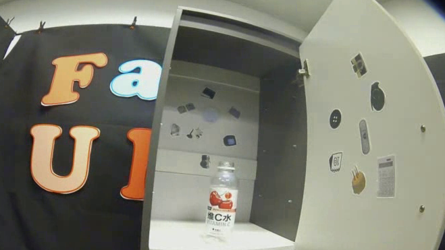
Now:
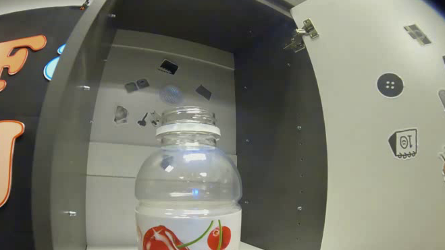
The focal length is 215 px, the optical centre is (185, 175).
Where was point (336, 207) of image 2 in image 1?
[307, 200]
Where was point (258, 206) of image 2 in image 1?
[266, 198]
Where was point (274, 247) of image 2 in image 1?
[272, 228]
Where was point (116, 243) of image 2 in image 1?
[170, 218]
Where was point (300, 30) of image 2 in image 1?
[301, 71]
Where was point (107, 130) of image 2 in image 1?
[167, 140]
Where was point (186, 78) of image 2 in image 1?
[221, 102]
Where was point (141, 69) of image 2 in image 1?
[189, 94]
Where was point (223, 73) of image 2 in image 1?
[251, 96]
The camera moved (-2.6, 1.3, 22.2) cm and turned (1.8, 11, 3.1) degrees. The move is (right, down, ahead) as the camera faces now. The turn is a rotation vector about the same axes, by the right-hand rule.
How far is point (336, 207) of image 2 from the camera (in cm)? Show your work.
Match in image 1: (307, 200)
Lens distortion: too large to triangulate
Estimated depth: about 25.9 cm
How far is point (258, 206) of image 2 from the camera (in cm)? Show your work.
Match in image 1: (266, 198)
Lens distortion: too large to triangulate
Estimated depth: about 45.0 cm
